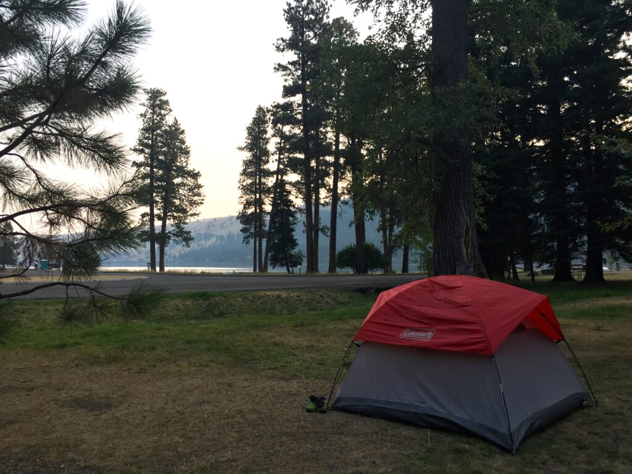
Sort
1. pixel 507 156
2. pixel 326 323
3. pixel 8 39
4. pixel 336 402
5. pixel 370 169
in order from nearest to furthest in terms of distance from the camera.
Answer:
pixel 8 39 < pixel 336 402 < pixel 370 169 < pixel 326 323 < pixel 507 156

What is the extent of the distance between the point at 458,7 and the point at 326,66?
3561mm

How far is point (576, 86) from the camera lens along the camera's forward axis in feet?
88.6

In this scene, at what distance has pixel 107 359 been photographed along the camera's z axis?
9938mm

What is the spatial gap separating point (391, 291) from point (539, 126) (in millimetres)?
23714

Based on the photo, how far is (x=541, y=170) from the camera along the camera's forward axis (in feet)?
90.7

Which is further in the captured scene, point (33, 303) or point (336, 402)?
point (33, 303)

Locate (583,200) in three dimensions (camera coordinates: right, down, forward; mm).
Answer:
(13754, -1856, 25219)

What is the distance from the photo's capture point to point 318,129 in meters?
38.1

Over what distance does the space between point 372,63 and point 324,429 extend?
359 inches

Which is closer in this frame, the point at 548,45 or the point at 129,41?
the point at 129,41

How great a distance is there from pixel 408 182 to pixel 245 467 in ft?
25.6

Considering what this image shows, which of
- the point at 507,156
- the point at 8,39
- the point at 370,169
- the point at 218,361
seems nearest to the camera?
the point at 8,39

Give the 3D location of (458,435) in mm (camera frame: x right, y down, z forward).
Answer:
(1693, 2351, 5812)

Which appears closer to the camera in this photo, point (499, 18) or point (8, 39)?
point (8, 39)

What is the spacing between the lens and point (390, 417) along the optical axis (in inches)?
251

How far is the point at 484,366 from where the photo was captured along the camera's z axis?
5.89 meters

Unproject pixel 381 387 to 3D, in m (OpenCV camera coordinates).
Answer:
(0.89, 2.04, 6.62)

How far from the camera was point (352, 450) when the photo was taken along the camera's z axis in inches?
211

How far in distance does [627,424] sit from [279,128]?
143ft

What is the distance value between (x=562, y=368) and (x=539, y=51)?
33.3ft

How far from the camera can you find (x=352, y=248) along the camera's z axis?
4528cm

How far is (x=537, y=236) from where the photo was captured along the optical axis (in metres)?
26.4
